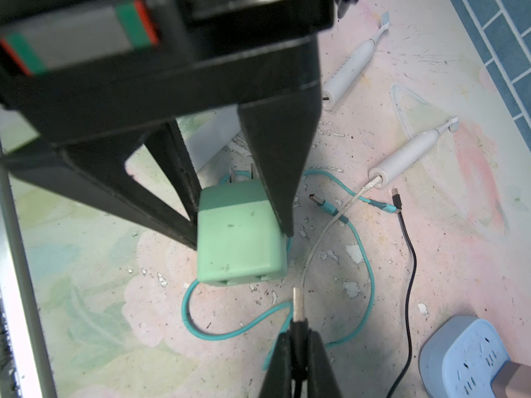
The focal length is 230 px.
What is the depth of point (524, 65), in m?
0.438
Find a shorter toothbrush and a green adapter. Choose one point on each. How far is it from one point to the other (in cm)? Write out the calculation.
Shorter toothbrush: pixel (339, 82), depth ≈ 28.6 cm
Green adapter: pixel (241, 240), depth ≈ 10.1 cm
Offset in the image plane ≈ 18.0 cm
Depth offset = 28.6 − 10.1 = 18.5 cm
Straight-line distance = √(offset in the image plane² + depth offset²) = √(18.0² + 18.5²) = 25.8 cm
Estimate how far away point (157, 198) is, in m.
0.087
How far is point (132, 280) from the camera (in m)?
0.173
